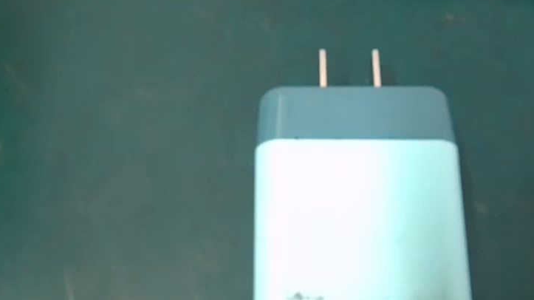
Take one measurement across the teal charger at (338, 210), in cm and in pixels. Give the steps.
Physical size ~ 4.0 cm
Opposite edges: (255, 210), (463, 210)
Size in pixels = 463 - 255 = 208 px
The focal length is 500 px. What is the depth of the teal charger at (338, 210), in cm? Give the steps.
Distance = focal length * physical size / size in pixels = 500 * 4.0 / 208 = 9.6 cm
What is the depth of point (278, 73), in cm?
13.5
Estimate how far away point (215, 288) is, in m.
0.11
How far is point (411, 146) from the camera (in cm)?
9.9
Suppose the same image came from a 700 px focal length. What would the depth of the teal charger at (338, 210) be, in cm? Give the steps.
Distance = focal length * physical size / size in pixels = 700 * 4.0 / 208 = 13.5 cm
